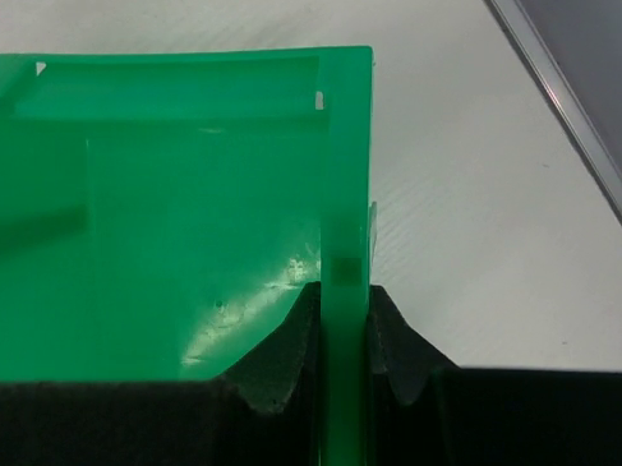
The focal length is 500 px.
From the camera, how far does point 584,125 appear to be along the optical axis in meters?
0.224

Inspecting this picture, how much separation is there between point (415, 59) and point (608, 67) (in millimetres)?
101

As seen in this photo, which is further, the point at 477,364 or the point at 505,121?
the point at 477,364

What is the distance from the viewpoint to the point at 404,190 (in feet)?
0.722

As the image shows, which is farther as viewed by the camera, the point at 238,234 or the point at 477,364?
the point at 477,364

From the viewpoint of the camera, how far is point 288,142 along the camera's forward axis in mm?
194

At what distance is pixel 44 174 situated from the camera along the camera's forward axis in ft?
0.619

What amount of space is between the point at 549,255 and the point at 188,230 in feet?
0.555

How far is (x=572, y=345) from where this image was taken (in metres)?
0.249

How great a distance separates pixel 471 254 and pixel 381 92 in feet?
0.284

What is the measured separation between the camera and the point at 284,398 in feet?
0.220

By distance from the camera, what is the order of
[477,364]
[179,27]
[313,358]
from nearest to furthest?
[313,358] → [179,27] → [477,364]

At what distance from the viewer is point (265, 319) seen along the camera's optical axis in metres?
0.209

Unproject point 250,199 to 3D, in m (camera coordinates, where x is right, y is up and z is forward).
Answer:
(-0.023, 0.013, 0.200)

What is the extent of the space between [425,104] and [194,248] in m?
0.114

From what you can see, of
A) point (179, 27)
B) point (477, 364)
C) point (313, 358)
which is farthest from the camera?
point (477, 364)

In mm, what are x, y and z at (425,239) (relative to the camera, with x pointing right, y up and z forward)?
(53, -3, 227)

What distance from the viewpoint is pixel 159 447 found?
0.033 metres

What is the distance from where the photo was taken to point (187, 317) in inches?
8.25

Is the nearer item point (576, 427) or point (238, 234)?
point (576, 427)

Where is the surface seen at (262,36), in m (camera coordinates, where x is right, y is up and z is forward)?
(-0.019, 0.078, 0.199)

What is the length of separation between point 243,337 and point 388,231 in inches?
3.05

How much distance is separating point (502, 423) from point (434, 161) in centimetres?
19.7
